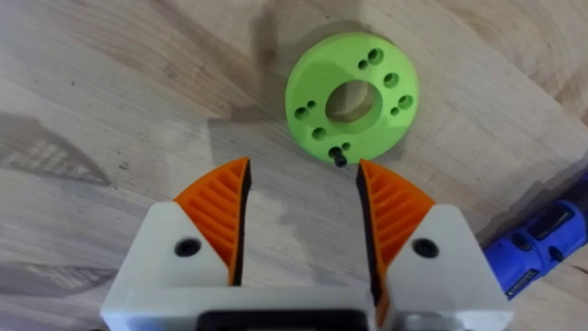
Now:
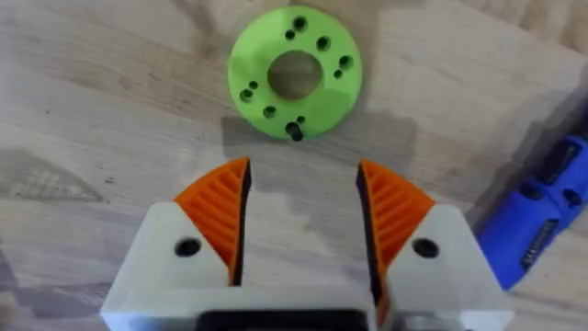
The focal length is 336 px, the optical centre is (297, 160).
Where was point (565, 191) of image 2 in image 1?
[550, 248]
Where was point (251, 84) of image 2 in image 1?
[309, 103]
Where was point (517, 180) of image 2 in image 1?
[508, 229]
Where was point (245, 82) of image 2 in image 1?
[305, 100]
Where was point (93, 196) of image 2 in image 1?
[100, 179]
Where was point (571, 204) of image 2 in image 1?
[552, 259]
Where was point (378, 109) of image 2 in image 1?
[413, 146]
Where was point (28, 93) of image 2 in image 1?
[55, 58]
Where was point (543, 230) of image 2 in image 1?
[524, 277]
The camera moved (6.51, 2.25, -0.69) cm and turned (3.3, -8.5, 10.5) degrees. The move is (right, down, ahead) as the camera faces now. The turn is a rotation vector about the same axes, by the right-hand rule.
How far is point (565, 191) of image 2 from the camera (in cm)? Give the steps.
In image 1: (550, 248)
Lens distortion: small
Without the rotation = (550, 248) rotated by (-3.3, 8.5, -10.5) degrees = (660, 223)
Parallax in x = 660 - 565 = 95 px
Pixels from centre = 660 - 297 = 363 px
Depth = (focal length * move right - pixels from centre * move ahead) / parallax = (336 * 6.51 - 363 * (-0.69)) / 95 = (2187.36 - (-250.47)) / 95 = 2437.83 / 95 = 25.7 cm
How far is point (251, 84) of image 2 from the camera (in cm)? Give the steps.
In image 1: (309, 103)
Lens distortion: small
Without the rotation = (309, 103) rotated by (-3.3, 8.5, -10.5) degrees = (350, 116)
Parallax in x = 350 - 251 = 99 px
Pixels from centre = 350 - 297 = 53 px
Depth = (focal length * move right - pixels from centre * move ahead) / parallax = (336 * 6.51 - 53 * (-0.69)) / 99 = (2187.36 - (-36.57)) / 99 = 2223.93 / 99 = 22.5 cm
